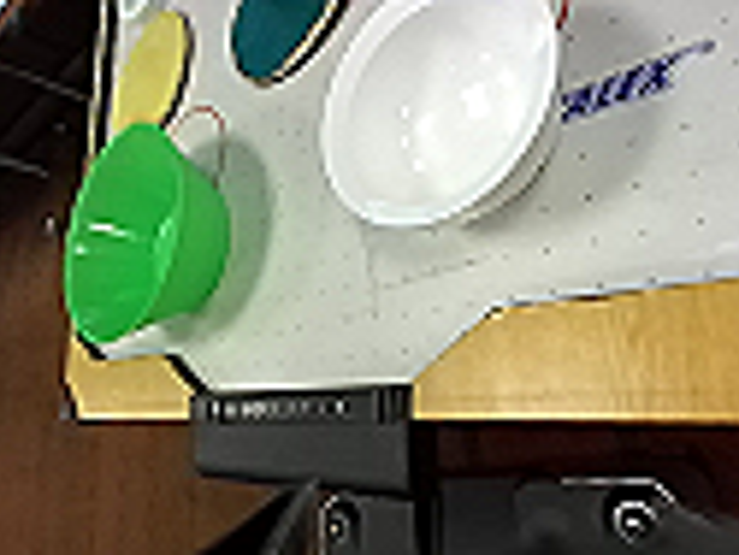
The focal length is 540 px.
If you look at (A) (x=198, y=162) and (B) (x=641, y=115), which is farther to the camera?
(A) (x=198, y=162)

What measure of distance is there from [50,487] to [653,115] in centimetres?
300.5

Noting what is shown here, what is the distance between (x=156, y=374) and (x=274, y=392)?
0.188 meters

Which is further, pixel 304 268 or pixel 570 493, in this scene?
pixel 570 493

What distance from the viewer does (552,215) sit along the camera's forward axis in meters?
0.301

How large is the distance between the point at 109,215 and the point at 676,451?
92.8 centimetres

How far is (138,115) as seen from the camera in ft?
2.183

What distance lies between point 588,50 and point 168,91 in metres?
0.489

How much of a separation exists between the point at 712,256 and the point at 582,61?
137mm

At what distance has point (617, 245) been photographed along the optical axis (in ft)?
0.898

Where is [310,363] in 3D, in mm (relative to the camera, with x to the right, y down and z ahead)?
(-45, 67, 417)

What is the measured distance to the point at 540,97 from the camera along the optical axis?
0.241 metres

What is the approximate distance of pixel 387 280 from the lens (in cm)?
37.8

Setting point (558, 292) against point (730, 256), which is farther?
point (558, 292)

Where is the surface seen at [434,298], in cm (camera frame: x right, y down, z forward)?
(4.3, 1.4, 34.8)

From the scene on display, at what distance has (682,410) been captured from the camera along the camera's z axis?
0.756ft

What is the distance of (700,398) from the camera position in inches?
8.91

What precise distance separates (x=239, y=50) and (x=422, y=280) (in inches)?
13.36

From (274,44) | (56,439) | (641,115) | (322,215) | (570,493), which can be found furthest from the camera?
(56,439)

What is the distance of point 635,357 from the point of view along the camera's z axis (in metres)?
0.247

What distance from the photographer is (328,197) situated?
43.3cm

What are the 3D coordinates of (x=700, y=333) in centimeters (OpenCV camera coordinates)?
(14.8, 2.5, 23.0)

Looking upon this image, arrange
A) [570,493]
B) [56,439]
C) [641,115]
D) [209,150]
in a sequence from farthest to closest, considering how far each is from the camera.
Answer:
1. [56,439]
2. [570,493]
3. [209,150]
4. [641,115]
